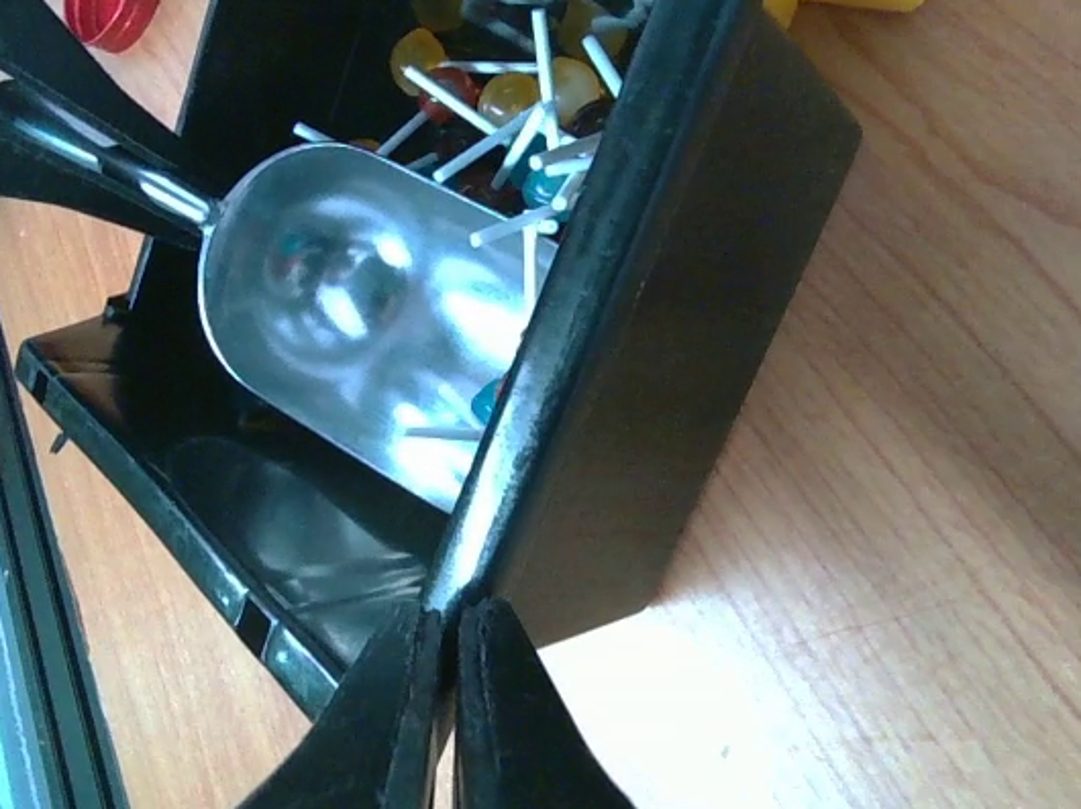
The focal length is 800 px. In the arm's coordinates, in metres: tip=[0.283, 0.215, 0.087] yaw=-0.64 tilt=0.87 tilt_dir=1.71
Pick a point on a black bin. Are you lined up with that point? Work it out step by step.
Black bin: pixel (729, 145)
Spot straight below the gripper: (456, 646)
Offset right in the image ≈ 0.026 m
Offset up in the image ≈ 0.063 m
Image right, in the arm's axes = (cos(yaw), sin(yaw)) = (cos(-0.64), sin(-0.64)) = (0.802, -0.597)
Image up, in the arm's axes = (-sin(yaw), cos(yaw)) = (0.597, 0.802)
Move = offset right * image right + offset up * image up = 0.026 * (0.802, -0.597) + 0.063 * (0.597, 0.802) = (0.058, 0.035) m
Goal = tip + move = (0.283, 0.215) + (0.058, 0.035) = (0.341, 0.250) m
Distance to move = sqrt(0.058^2 + 0.035^2) = 0.068 m
Lined up (within 0.02 m)? 0.068 >= 0.02, so no
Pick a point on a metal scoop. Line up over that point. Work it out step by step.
Metal scoop: pixel (353, 308)
Spot straight below the gripper: (456, 646)
Offset right in the image ≈ -0.071 m
Offset up in the image ≈ 0.057 m
Image right, in the arm's axes = (cos(yaw), sin(yaw)) = (cos(-0.64), sin(-0.64)) = (0.802, -0.597)
Image up, in the arm's axes = (-sin(yaw), cos(yaw)) = (0.597, 0.802)
Move = offset right * image right + offset up * image up = -0.071 * (0.802, -0.597) + 0.057 * (0.597, 0.802) = (-0.023, 0.088) m
Goal = tip + move = (0.283, 0.215) + (-0.023, 0.088) = (0.260, 0.303) m
Distance to move = sqrt((-0.023)^2 + 0.088^2) = 0.091 m
Lined up to begin with (within 0.02 m)? 0.091 >= 0.02, so no
